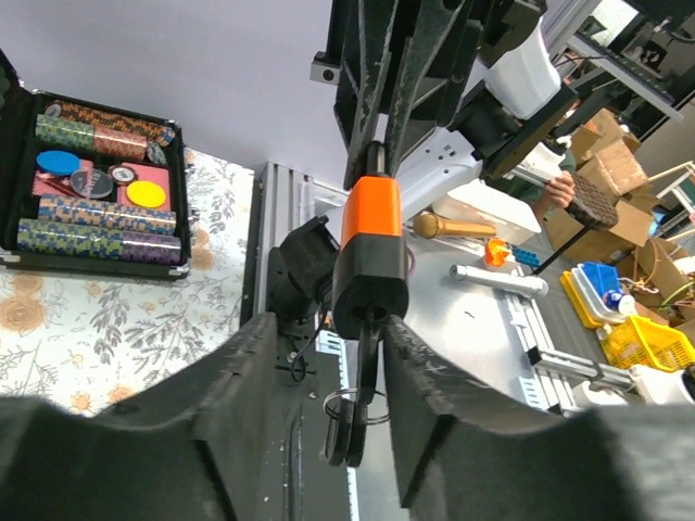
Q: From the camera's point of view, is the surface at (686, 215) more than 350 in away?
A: no
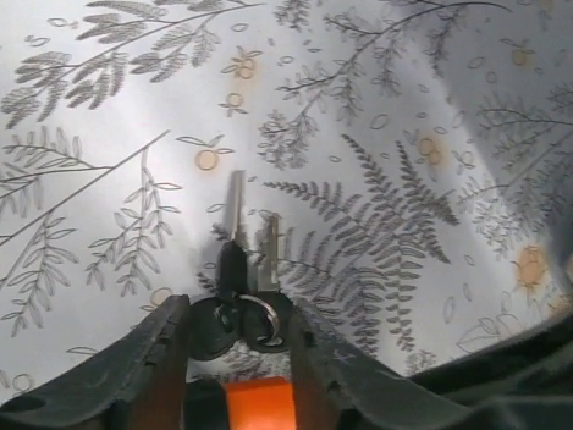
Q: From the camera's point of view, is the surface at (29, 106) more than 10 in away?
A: no
